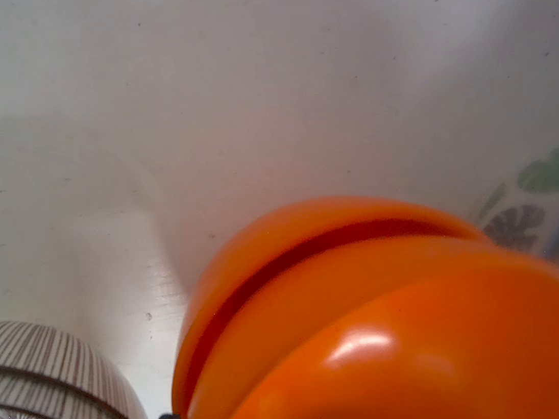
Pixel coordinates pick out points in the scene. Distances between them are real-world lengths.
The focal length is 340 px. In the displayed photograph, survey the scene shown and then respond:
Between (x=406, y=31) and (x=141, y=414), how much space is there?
0.155m

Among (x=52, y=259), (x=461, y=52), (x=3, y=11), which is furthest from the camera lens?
(x=461, y=52)

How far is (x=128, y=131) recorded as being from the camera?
0.382 feet

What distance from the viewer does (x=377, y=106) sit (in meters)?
0.148

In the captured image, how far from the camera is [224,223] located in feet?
0.462

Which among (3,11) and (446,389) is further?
(446,389)

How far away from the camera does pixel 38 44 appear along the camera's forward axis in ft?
0.323

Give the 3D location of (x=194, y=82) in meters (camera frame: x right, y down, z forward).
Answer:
(-0.030, -0.042, 0.120)

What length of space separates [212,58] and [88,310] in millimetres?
107

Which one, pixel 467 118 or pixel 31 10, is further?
pixel 467 118

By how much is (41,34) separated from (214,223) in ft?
0.283

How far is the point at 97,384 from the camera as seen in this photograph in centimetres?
8.7

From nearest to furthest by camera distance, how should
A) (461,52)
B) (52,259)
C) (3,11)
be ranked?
(3,11)
(52,259)
(461,52)

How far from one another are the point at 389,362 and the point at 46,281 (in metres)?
0.139

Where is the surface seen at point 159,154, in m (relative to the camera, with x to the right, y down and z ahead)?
(-0.045, -0.019, 0.123)

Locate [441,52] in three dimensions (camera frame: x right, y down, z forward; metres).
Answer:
(0.056, -0.053, 0.150)

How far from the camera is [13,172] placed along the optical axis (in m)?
0.106

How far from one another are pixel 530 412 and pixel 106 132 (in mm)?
157

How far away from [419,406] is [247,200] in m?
0.094

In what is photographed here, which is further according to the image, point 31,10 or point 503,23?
point 503,23

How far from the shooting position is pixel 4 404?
0.064 meters

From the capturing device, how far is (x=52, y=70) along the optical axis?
10.2cm

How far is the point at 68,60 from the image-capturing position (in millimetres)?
103
